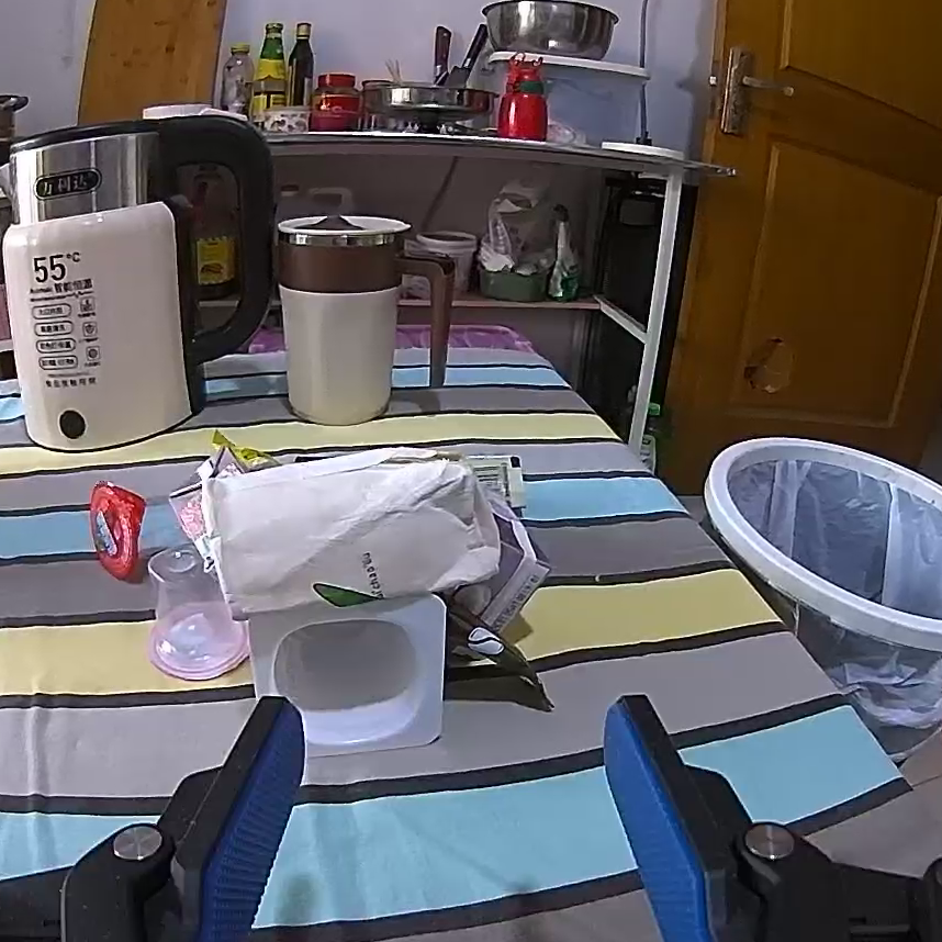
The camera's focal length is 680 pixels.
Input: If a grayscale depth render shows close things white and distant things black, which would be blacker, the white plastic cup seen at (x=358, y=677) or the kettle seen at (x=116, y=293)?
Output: The kettle.
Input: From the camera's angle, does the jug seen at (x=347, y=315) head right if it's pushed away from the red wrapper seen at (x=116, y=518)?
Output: Yes.
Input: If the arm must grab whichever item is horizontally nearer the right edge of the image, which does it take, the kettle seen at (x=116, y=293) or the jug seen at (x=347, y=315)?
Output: The jug.
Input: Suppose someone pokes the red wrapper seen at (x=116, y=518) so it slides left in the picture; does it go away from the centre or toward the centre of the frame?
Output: Away from the centre.
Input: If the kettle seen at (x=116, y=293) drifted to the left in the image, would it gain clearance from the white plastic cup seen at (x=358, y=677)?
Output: Yes.
